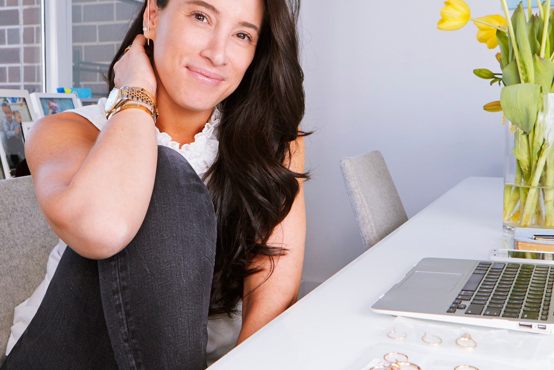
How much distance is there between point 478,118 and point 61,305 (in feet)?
7.13

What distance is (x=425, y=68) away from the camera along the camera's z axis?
2658 mm

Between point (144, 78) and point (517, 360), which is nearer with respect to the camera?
point (517, 360)

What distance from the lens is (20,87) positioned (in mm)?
2124

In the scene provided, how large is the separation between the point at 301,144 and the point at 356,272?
1.63 ft

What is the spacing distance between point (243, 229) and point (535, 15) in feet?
2.40

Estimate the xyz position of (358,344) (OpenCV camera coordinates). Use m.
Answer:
(0.09, 0.17, 0.64)

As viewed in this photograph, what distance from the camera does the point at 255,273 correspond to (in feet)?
3.74

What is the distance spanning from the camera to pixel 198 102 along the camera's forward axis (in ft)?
4.00

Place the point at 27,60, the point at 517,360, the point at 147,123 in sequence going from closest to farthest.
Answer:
the point at 517,360 → the point at 147,123 → the point at 27,60

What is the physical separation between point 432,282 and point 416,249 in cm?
27

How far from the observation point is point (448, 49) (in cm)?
261

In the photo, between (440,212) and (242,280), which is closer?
(242,280)

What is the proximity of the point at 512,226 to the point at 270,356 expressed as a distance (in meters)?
0.80

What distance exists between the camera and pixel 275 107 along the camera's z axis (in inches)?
52.0

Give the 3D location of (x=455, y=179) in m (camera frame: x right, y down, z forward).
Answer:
(0.82, -0.03, 2.68)

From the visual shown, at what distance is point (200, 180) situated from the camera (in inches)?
34.8

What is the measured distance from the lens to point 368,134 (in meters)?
2.81

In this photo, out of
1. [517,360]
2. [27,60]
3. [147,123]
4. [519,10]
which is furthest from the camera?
[27,60]

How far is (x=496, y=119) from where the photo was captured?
8.42 feet

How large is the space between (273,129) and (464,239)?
1.55ft

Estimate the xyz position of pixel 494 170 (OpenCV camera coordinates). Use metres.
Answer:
(0.96, -0.07, 2.58)
